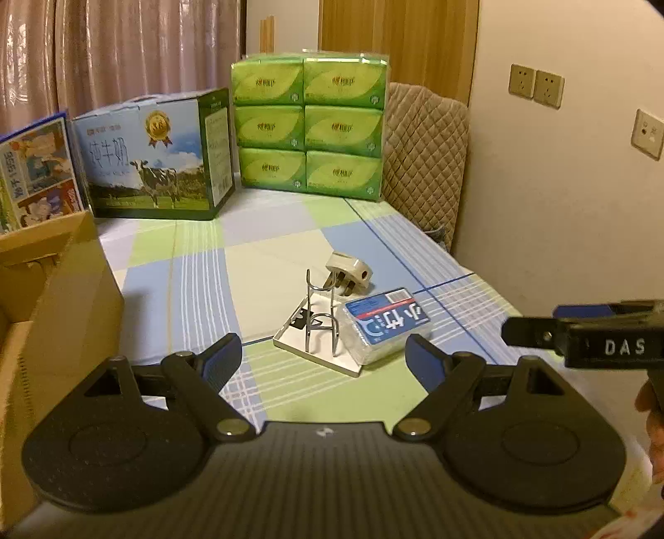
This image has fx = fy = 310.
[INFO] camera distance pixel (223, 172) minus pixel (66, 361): 0.34 metres
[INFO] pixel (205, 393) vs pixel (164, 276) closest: pixel (205, 393)
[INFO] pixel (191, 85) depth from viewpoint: 1.09 metres
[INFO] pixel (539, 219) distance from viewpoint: 0.68 metres
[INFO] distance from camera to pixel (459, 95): 0.76 metres
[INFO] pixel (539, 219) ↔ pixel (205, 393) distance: 0.88 metres
